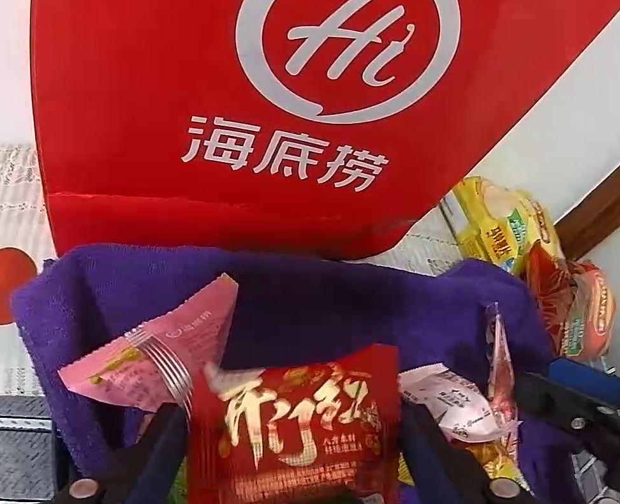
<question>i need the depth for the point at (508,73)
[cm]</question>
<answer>15.0 centimeters</answer>
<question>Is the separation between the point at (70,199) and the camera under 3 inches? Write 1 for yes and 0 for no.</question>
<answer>0</answer>
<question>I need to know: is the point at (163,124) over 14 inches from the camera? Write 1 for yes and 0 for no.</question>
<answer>0</answer>
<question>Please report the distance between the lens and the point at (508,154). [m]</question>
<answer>0.402 meters</answer>
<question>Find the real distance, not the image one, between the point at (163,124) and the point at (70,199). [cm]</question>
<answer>6.4 centimeters</answer>
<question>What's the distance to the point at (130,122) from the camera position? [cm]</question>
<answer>14.0 centimeters</answer>
